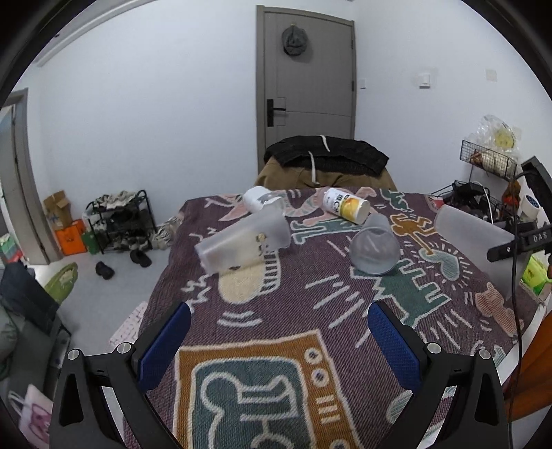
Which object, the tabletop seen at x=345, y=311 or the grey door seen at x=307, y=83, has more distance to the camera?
grey door
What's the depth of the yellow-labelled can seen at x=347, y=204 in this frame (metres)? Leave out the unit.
0.474
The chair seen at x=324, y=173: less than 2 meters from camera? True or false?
True
